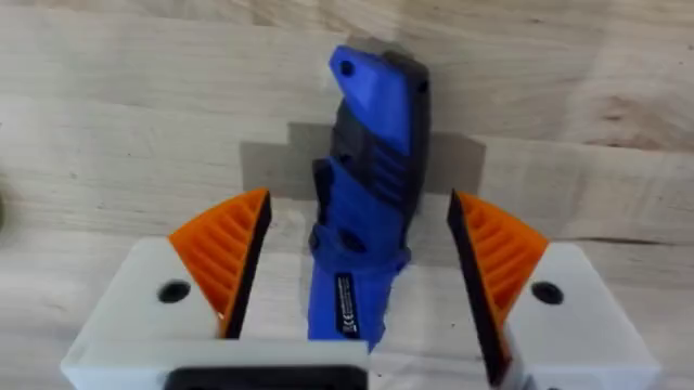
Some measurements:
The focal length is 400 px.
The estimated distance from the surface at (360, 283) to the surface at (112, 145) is 16.1 cm.
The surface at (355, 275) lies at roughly 20.9 cm from the camera.
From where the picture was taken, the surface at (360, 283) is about 21.3 cm away.
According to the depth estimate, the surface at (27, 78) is 21.0 cm from the camera.
